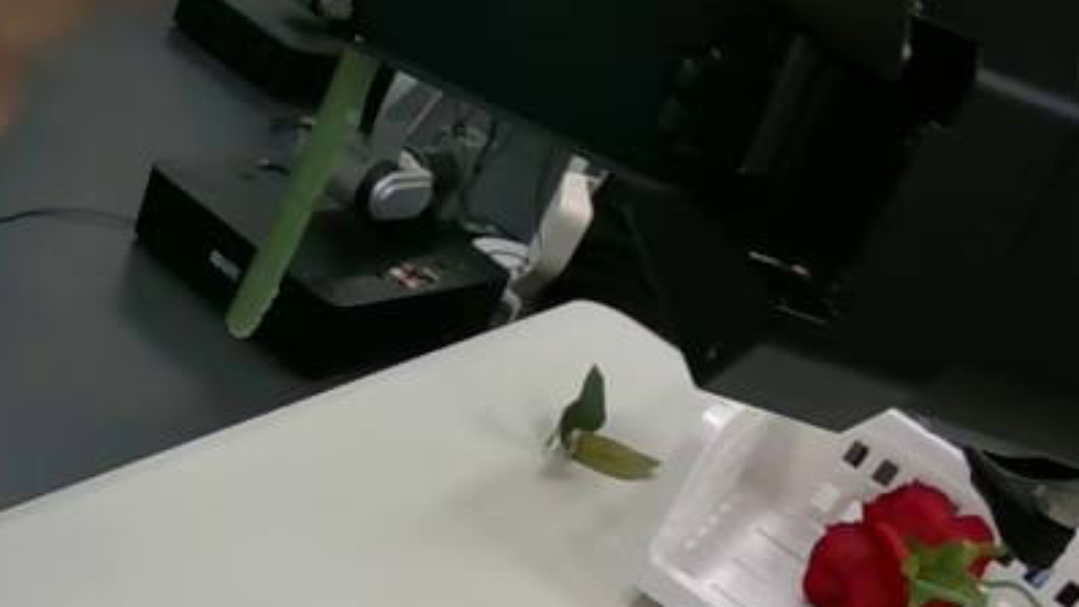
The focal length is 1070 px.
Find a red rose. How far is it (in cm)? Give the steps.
Location: (863, 578)
Endpoints: (816, 548), (907, 600)
Span in pixels = sqrt((907 - 816)**2 + (600 - 548)**2) = 105 px
Real span ~ 6.4 cm
Distance = focal length * real span / span in pixels = 1070 * 6.4 / 105 = 65.2 cm
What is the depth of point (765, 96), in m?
0.176
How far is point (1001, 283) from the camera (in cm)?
16.4
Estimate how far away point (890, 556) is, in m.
0.667
